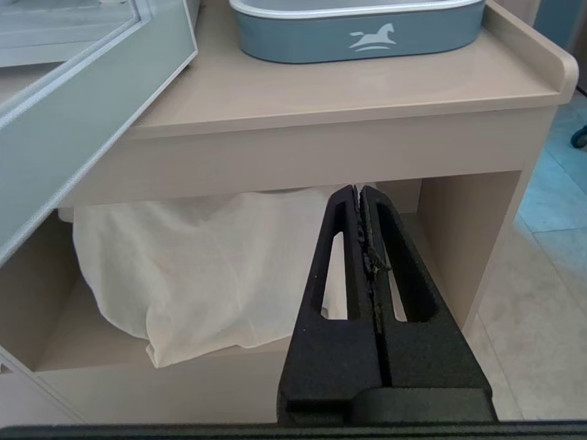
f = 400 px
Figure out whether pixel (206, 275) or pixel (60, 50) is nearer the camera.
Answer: Pixel (60, 50).
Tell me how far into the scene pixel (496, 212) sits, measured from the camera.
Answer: Approximately 53.8 centimetres.
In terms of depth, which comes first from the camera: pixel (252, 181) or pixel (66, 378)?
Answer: Pixel (252, 181).
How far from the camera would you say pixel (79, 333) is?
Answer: Approximately 81.6 centimetres.
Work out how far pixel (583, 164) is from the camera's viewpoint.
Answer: Approximately 160.4 centimetres.
